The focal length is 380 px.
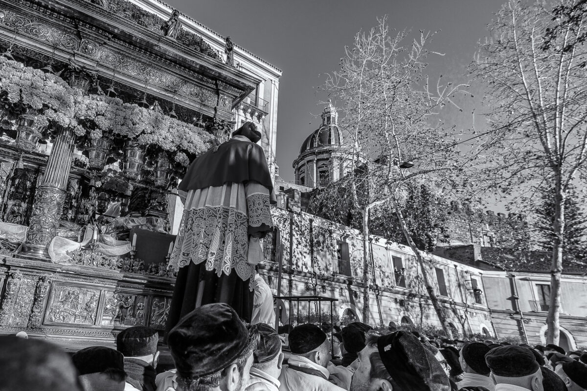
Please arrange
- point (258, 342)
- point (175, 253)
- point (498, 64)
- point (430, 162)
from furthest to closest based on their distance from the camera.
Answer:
1. point (430, 162)
2. point (498, 64)
3. point (175, 253)
4. point (258, 342)

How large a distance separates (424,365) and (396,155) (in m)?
16.1

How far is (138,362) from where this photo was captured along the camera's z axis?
2.61 metres

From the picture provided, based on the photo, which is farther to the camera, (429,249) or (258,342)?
(429,249)

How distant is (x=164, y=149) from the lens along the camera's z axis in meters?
7.10

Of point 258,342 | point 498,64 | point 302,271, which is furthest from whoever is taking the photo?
point 302,271

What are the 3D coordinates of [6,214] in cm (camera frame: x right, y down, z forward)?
(-587, 40, 768)

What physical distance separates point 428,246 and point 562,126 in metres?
17.3

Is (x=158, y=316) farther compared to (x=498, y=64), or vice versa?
(x=498, y=64)

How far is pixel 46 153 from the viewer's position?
9.10 m

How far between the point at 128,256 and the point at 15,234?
161 centimetres

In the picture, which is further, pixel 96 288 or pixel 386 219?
pixel 386 219

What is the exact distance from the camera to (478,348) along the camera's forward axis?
144 inches

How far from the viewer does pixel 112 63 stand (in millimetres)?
6758

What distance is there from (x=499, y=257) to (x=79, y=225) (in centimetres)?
2542

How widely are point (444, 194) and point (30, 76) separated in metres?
15.0

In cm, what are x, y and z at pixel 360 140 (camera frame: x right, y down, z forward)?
(321, -262, 1789)

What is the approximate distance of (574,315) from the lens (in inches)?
1120

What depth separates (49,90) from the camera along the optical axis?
593 centimetres

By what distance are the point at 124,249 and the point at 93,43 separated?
12.2 feet

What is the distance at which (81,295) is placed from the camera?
16.7 ft

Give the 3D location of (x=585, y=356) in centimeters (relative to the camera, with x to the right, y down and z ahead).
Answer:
(366, 201, 469)

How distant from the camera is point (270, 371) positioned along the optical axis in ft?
7.91
